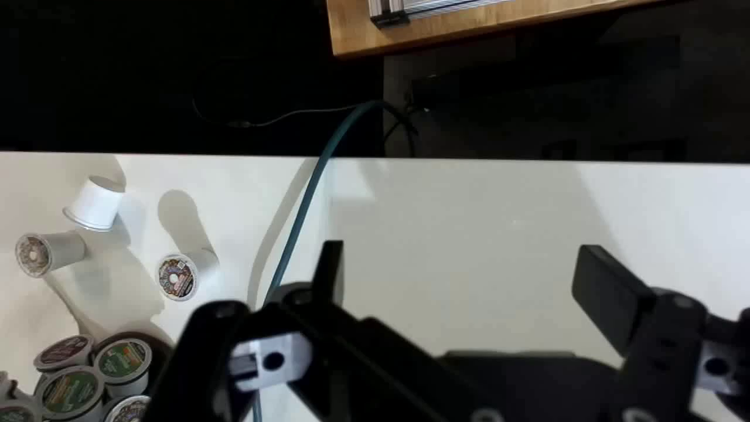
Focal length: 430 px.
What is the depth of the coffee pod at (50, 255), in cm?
45.4
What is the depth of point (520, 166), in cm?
37.3
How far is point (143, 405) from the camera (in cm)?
39.8
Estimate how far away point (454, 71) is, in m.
1.193
